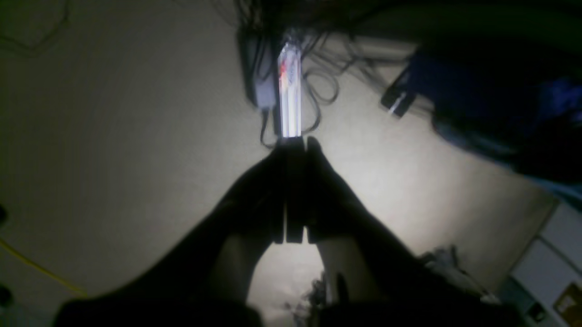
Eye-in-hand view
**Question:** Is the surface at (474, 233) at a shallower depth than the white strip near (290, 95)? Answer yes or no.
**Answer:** No.

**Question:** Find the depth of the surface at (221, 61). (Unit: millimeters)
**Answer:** About 684 mm.

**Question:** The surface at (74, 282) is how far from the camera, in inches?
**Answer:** About 34.2 in.

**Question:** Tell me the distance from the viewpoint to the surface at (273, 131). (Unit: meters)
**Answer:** About 0.824 m.

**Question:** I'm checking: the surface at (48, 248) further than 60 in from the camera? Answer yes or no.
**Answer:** No.

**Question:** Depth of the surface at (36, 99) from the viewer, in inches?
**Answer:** About 23.5 in.

